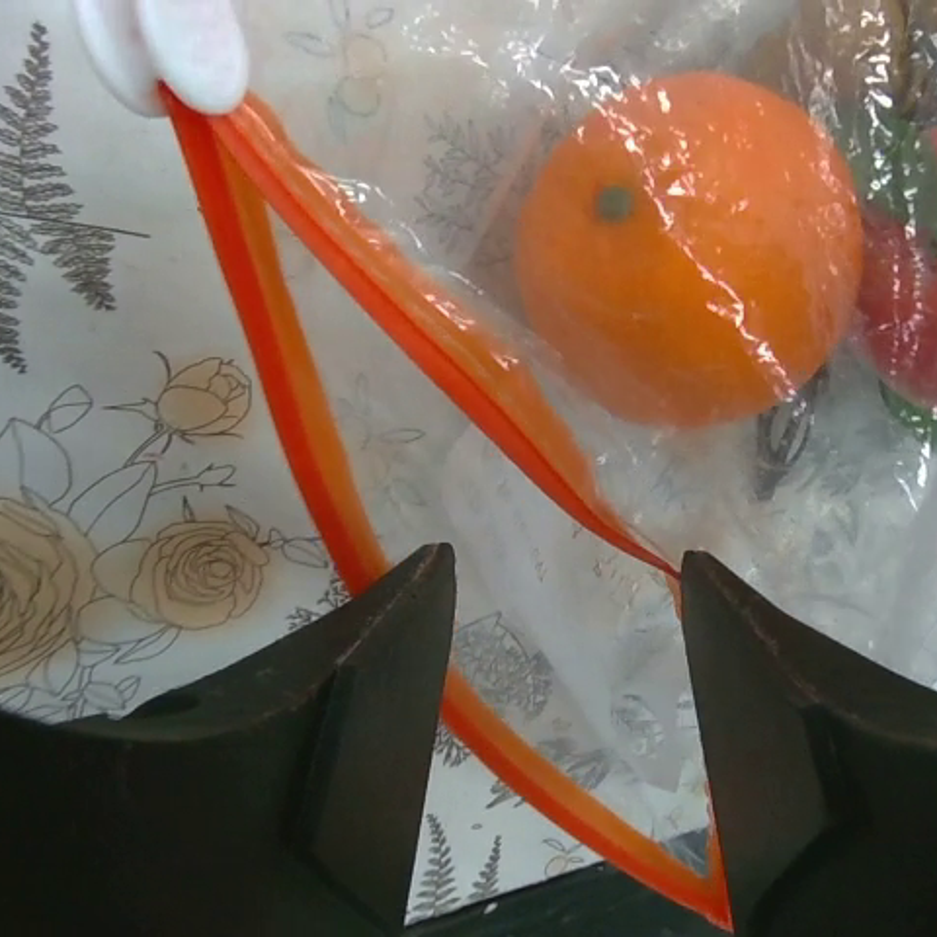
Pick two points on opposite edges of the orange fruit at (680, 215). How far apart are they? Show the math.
True size ≈ 6.8 cm
Edge pixels: (653, 81), (723, 420)
Size in pixels = √((723 − 653)² + (420 − 81)²) = 346 px
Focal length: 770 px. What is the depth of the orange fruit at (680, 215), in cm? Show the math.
Distance from the camera = focal length × true size ÷ size in pixels = 770 × 6.8 ÷ 346 = 15.1 cm
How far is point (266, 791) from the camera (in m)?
0.06
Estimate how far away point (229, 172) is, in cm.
9.2
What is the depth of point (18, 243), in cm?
13.9
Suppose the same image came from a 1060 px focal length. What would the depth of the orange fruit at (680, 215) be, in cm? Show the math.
Distance from the camera = focal length × true size ÷ size in pixels = 1060 × 6.8 ÷ 346 = 20.8 cm
